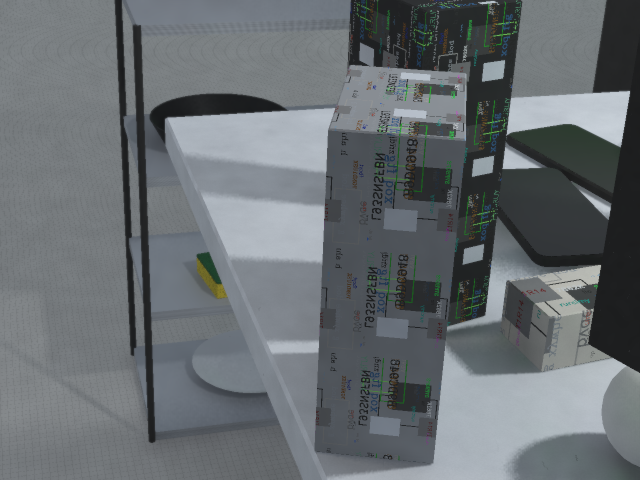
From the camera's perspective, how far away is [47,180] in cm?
298.4

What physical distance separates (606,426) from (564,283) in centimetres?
12.6

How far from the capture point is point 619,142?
980 mm

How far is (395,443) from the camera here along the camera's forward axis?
1.808ft

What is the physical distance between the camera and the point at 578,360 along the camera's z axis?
64.2 cm

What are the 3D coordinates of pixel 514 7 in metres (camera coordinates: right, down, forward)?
(0.106, -0.127, 0.603)

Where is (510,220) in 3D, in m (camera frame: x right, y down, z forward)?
(0.139, -0.014, 0.803)

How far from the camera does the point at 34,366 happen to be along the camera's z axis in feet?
7.092

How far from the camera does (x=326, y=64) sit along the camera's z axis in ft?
13.223

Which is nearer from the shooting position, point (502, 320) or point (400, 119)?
point (400, 119)

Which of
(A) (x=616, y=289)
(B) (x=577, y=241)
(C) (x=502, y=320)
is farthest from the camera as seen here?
(B) (x=577, y=241)

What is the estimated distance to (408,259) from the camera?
0.506 meters

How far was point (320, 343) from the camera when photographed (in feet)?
1.743

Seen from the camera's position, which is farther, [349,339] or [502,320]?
[502,320]

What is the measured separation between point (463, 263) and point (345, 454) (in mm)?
158

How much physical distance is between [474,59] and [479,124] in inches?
1.57

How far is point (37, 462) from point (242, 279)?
51.10 inches

